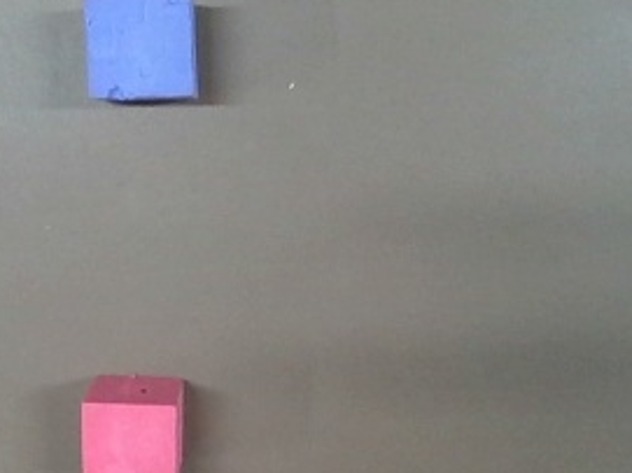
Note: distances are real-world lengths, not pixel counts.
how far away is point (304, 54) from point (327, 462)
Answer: 27.4 centimetres
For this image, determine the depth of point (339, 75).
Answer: 59.0 centimetres
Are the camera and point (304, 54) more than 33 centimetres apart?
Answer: Yes
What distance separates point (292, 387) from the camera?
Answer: 61.4 centimetres
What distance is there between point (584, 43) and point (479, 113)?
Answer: 7.6 centimetres
